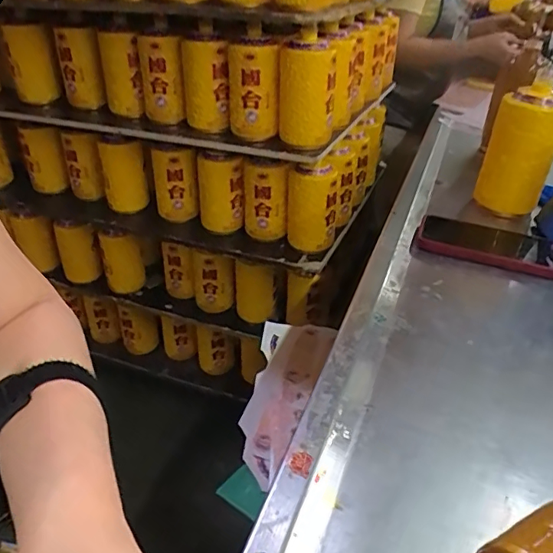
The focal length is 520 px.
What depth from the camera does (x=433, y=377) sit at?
0.460 m

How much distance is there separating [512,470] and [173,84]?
81.9 centimetres

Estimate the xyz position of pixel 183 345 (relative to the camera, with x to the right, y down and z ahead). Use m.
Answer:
(-0.227, 0.167, 1.273)

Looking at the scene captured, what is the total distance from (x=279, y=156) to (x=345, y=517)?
655mm

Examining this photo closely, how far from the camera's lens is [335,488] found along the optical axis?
35.8 cm

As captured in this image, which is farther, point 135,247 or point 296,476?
point 135,247

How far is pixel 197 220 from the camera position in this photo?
103.9 cm

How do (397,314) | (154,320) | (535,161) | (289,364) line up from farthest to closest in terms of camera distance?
(154,320)
(289,364)
(535,161)
(397,314)

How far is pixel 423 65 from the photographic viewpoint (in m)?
1.272

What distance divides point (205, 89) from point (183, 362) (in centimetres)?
66.2

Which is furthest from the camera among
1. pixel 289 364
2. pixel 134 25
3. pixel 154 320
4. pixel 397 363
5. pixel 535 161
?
pixel 154 320

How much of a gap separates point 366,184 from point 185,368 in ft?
2.015

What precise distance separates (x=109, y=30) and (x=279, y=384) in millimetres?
699

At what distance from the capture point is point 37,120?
109.9 cm

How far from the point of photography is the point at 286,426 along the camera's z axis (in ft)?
2.358

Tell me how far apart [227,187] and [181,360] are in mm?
492

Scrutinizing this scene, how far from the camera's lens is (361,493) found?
35.6 cm

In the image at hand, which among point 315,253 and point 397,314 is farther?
point 315,253

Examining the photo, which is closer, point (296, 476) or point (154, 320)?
point (296, 476)

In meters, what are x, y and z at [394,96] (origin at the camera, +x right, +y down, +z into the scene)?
(0.331, -0.502, 1.460)

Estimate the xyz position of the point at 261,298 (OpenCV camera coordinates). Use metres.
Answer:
(-0.032, 0.047, 1.123)

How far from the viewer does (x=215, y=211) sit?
1005 mm

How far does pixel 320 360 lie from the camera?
831mm
